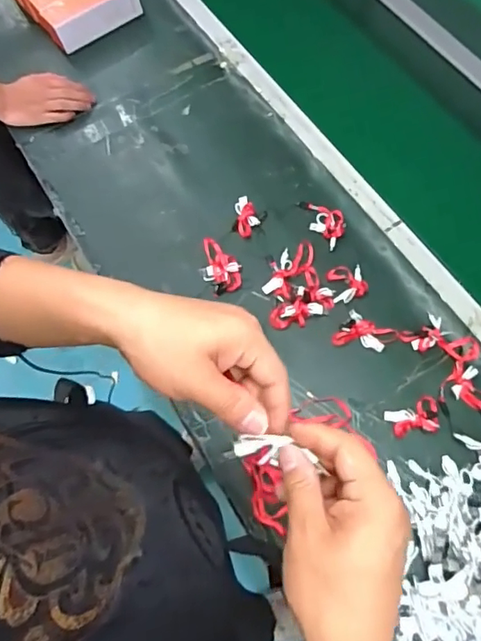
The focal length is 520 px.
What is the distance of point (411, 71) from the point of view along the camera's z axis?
3.275ft

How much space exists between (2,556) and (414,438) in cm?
54.8

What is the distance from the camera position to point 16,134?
0.94 meters

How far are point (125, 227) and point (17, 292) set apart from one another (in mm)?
532

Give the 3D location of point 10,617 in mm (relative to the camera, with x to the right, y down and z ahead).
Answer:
(-98, 130, 272)

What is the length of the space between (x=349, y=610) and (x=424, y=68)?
3.340 ft

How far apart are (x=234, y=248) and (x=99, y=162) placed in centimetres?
30.2

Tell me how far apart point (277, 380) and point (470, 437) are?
43.2cm

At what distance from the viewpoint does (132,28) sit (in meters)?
1.02

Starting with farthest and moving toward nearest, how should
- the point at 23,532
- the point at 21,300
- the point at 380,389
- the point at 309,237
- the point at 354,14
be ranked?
the point at 354,14, the point at 309,237, the point at 380,389, the point at 21,300, the point at 23,532

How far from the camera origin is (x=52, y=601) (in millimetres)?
298

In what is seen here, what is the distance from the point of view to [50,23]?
964mm

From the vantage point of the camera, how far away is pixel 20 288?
0.37 meters

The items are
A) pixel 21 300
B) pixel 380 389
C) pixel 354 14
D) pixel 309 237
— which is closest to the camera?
pixel 21 300

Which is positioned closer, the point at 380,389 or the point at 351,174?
the point at 380,389

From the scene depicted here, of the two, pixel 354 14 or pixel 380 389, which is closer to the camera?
pixel 380 389

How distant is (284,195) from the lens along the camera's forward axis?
2.774 feet

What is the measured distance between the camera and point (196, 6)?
102.1 cm

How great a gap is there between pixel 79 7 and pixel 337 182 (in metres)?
0.61

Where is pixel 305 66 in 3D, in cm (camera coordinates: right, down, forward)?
(17.1, -64.7, 120.5)

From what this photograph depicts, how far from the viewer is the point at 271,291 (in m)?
0.79

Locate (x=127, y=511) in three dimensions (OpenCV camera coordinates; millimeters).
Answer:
(-67, 118, 368)

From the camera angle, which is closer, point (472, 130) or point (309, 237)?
point (309, 237)
